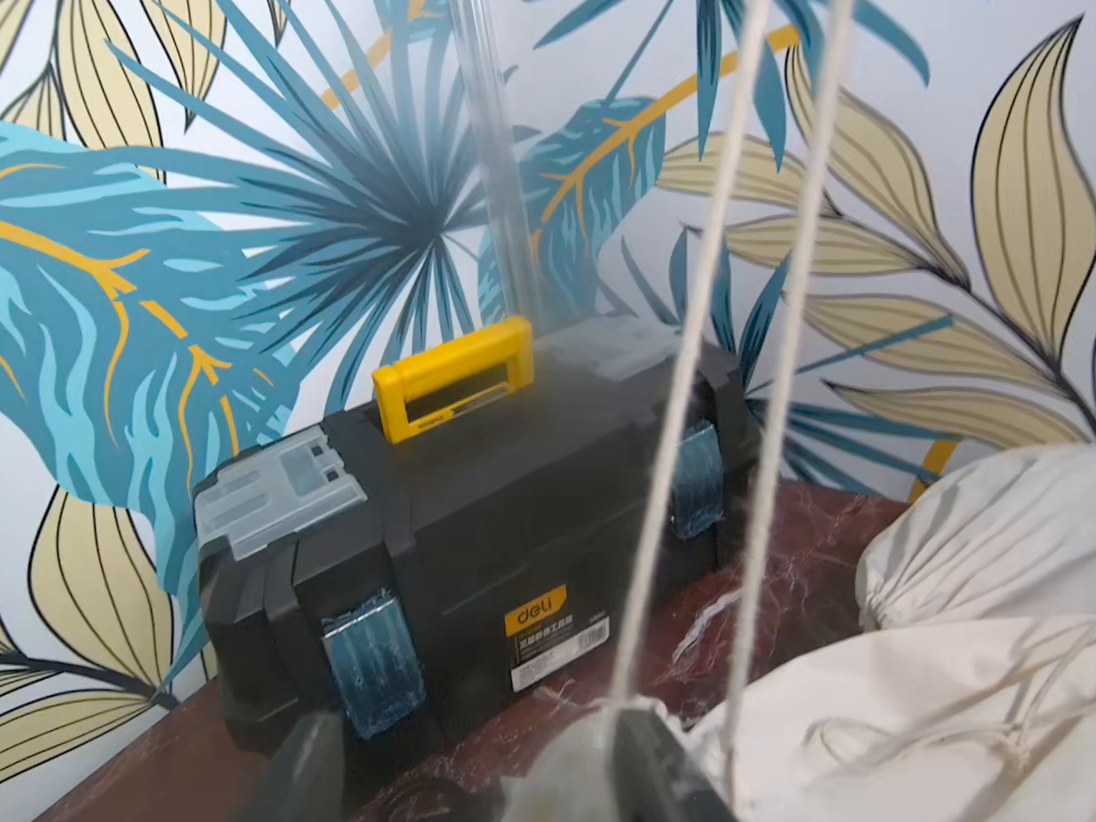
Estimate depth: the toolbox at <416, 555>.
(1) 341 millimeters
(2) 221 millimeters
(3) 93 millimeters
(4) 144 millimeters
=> 1
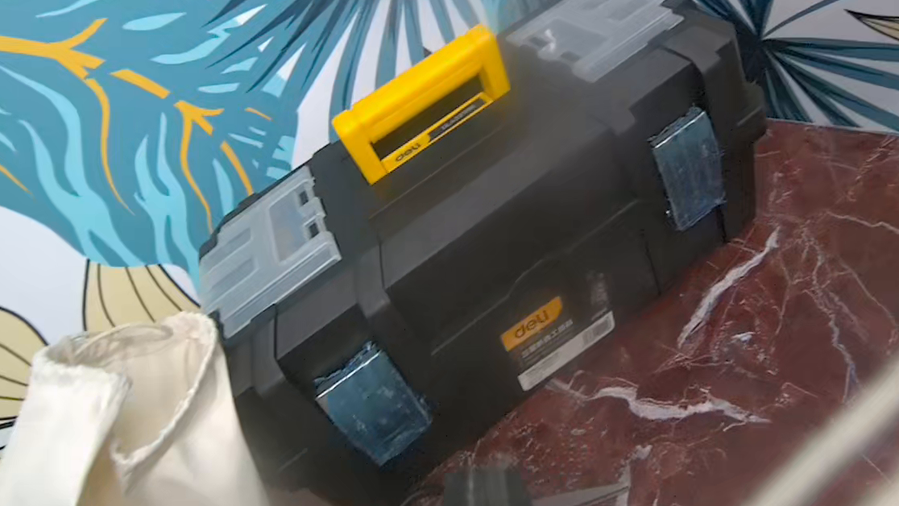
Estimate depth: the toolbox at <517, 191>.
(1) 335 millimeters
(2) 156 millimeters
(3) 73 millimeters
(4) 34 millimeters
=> 1
